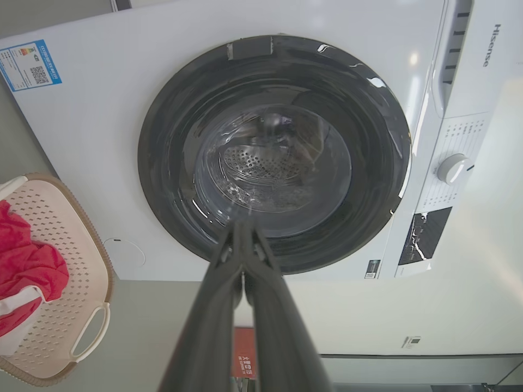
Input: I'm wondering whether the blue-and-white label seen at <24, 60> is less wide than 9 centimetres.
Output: yes
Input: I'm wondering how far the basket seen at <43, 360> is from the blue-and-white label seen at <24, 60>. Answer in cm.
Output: 50 centimetres
